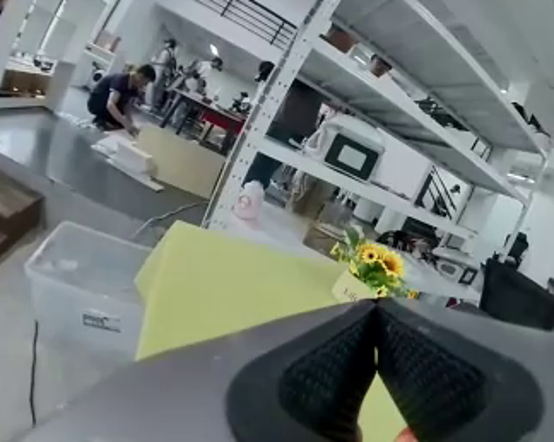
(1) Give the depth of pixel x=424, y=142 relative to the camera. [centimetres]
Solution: Roughly 135.8 centimetres
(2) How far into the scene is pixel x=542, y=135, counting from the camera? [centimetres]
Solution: Roughly 115.4 centimetres
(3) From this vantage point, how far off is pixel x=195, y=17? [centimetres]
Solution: Roughly 532.5 centimetres
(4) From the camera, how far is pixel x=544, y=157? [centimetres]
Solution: Roughly 119.9 centimetres
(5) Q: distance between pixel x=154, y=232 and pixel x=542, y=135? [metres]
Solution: Roughly 2.776 metres
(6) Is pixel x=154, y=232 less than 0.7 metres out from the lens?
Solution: No
